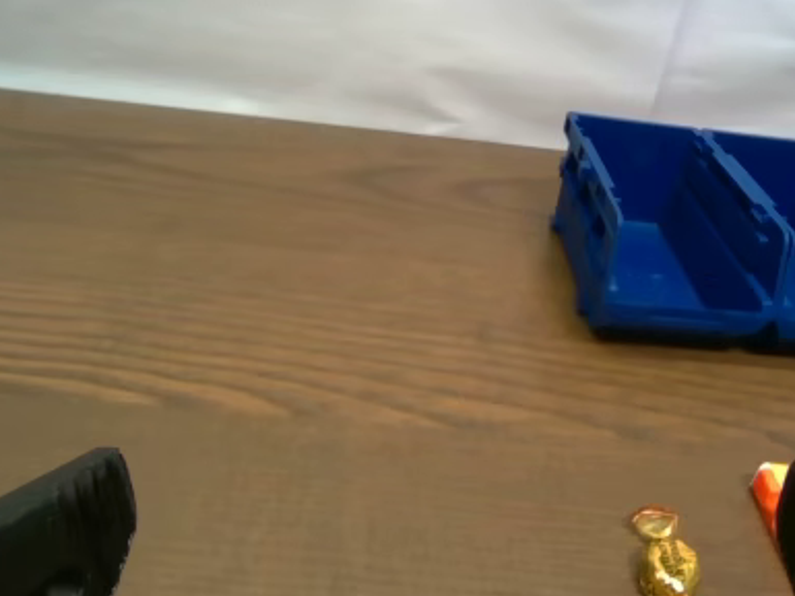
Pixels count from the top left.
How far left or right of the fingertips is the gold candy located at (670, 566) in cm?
That's 8.3 cm to the right.
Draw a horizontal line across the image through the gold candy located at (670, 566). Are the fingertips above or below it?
The fingertips appear above the gold candy located at (670, 566) in the image.
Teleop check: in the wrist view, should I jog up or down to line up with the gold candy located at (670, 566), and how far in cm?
I'd say 15.4 cm down.
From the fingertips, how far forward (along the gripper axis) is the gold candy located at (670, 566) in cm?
Still 11.3 cm.
